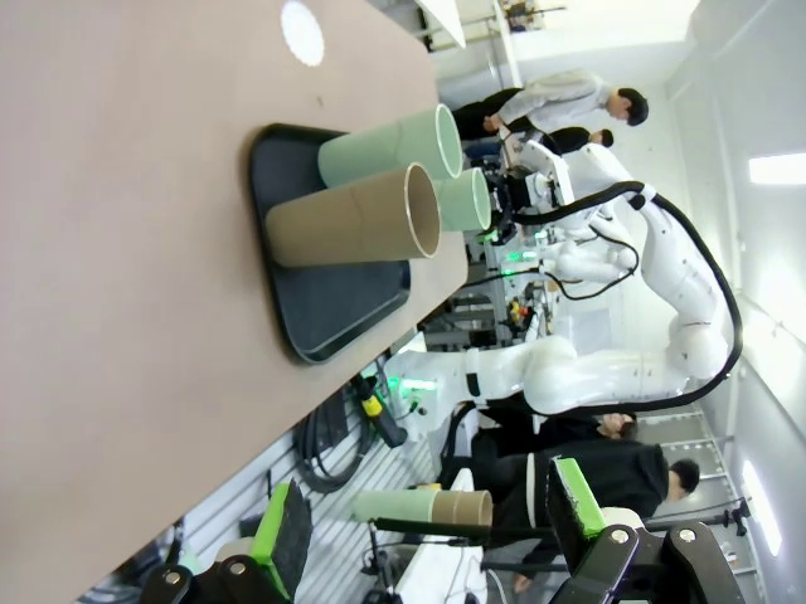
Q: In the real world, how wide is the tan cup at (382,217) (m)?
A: 0.071 m
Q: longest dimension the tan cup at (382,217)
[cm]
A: 16.5 cm
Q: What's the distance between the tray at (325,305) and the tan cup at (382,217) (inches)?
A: 7.3 in
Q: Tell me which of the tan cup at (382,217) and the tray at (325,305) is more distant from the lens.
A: The tray
